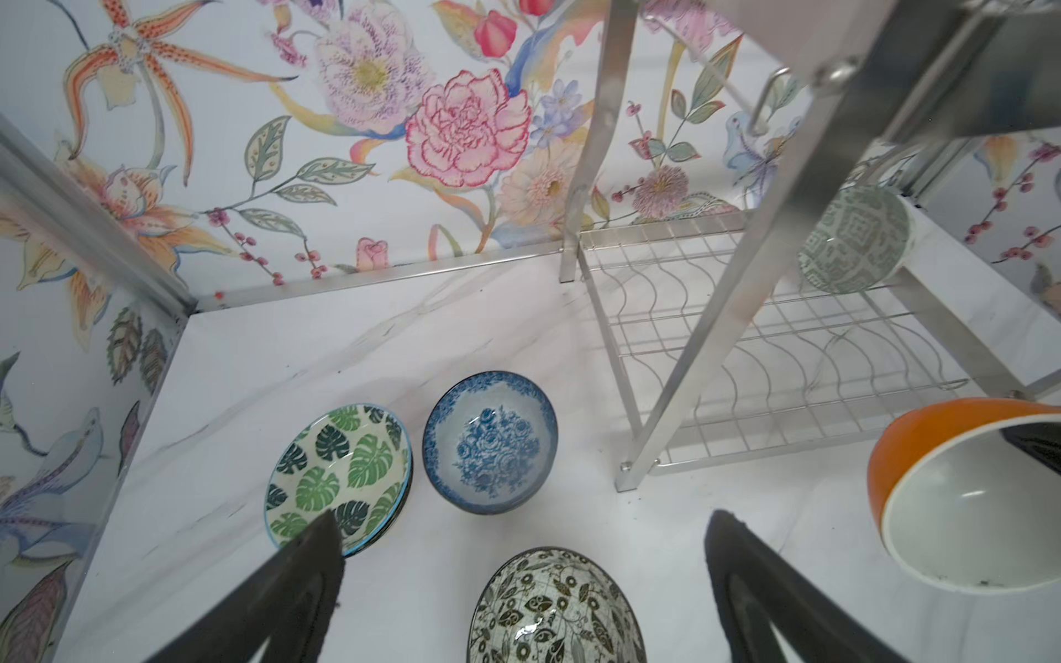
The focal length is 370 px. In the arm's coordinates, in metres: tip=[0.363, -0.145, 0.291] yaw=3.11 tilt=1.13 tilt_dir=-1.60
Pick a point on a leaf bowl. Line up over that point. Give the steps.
Leaf bowl: pixel (344, 468)
Going straight down, the gripper lands at: (529, 600)
Offset right in the image ≈ -0.175 m
Offset up in the image ≈ 0.099 m
Image right, in the arm's axes = (cos(yaw), sin(yaw)) = (cos(3.11), sin(3.11)) = (-1.000, 0.032)
Image up, in the arm's axes = (-sin(yaw), cos(yaw)) = (-0.032, -1.000)
Move = offset right · image right + offset up · image up = -0.175 · (-1.000, 0.032) + 0.099 · (-0.032, -1.000) = (0.172, -0.105) m
Goal = tip + move = (0.363, -0.145) + (0.172, -0.105) = (0.535, -0.250) m
Distance to move = √(0.172² + (-0.105)²) = 0.202 m
Lined up to begin with (within 0.02 m)? 0.202 ≥ 0.02, so no
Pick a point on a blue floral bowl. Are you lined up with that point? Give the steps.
Blue floral bowl: pixel (492, 433)
Going straight down, the gripper lands at: (529, 600)
Offset right in the image ≈ -0.035 m
Offset up in the image ≈ 0.127 m
Image right, in the arm's axes = (cos(yaw), sin(yaw)) = (cos(3.11), sin(3.11)) = (-1.000, 0.032)
Image up, in the arm's axes = (-sin(yaw), cos(yaw)) = (-0.032, -1.000)
Move = offset right · image right + offset up · image up = -0.035 · (-1.000, 0.032) + 0.127 · (-0.032, -1.000) = (0.031, -0.128) m
Goal = tip + move = (0.363, -0.145) + (0.031, -0.128) = (0.394, -0.273) m
Distance to move = √(0.031² + (-0.128)²) = 0.132 m
Lined up (within 0.02 m)? 0.132 ≥ 0.02, so no
